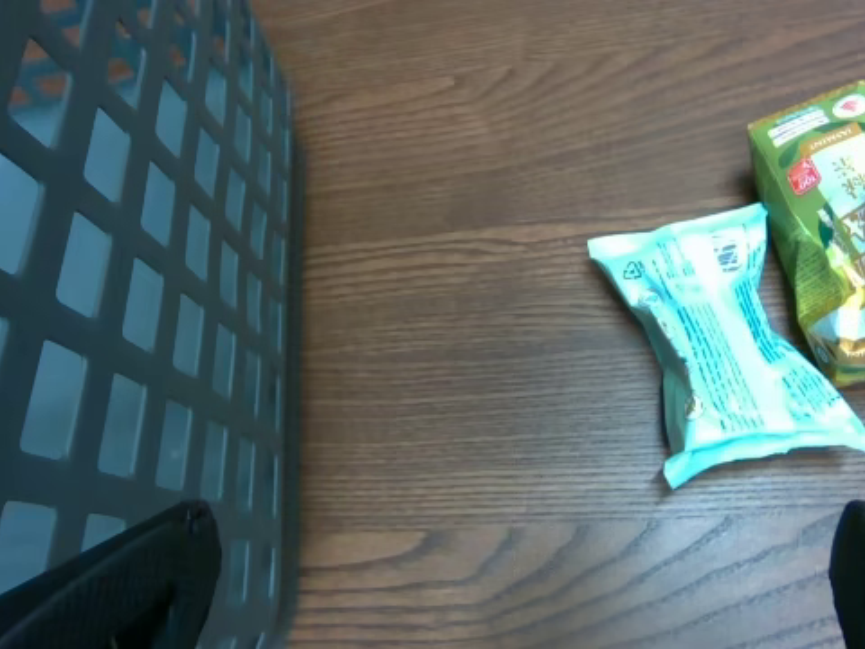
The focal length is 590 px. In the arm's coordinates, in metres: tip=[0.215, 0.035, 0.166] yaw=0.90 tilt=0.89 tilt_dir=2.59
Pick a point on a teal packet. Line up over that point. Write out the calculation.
Teal packet: at (754, 406)
Going straight down, the gripper lands at: (569, 570)
Gap right in the image ≈ 0.080 m
Gap up in the image ≈ 0.061 m
Image right, in the arm's axes = (cos(yaw), sin(yaw)) = (cos(0.90), sin(0.90)) = (0.622, 0.783)
Image up, in the arm's axes = (-sin(yaw), cos(yaw)) = (-0.783, 0.622)
Move = gap right × image right + gap up × image up = 0.080 × (0.622, 0.783) + 0.061 × (-0.783, 0.622) = (0.002, 0.101) m
Goal = tip + move = (0.215, 0.035) + (0.002, 0.101) = (0.217, 0.136) m
Distance to move = √(0.002² + 0.101²) = 0.101 m
Already lined up (within 0.02 m)? 0.101 ≥ 0.02, so no
